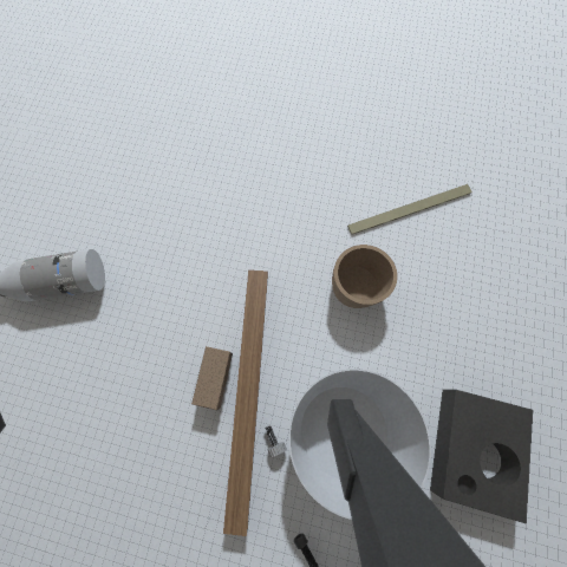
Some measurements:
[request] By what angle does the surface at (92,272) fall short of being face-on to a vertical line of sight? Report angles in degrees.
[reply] 90
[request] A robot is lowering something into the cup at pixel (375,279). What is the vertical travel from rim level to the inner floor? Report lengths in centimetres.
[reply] 4
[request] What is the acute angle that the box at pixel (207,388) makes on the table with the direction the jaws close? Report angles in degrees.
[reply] 78
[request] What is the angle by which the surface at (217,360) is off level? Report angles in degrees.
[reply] 0
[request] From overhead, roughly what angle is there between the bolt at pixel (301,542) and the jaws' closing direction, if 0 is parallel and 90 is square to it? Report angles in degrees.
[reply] 59
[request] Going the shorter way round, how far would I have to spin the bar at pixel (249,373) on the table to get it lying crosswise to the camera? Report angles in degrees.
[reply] 86
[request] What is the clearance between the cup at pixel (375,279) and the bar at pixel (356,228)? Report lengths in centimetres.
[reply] 4
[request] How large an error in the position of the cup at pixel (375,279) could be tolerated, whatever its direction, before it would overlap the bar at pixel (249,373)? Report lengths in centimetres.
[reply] 7
